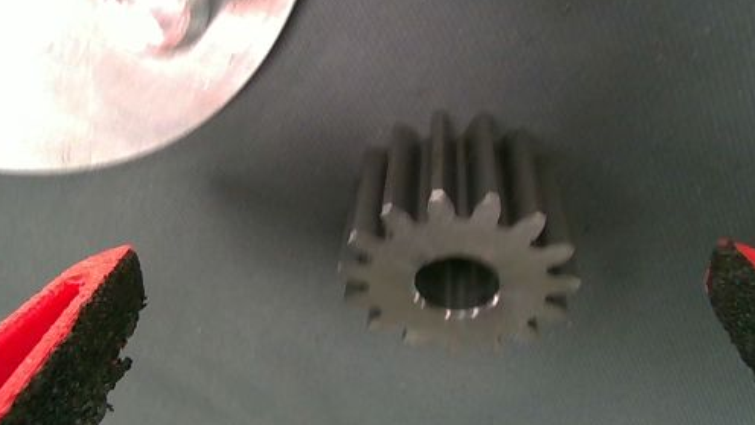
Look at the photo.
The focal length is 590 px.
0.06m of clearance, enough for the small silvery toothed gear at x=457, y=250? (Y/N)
Y.
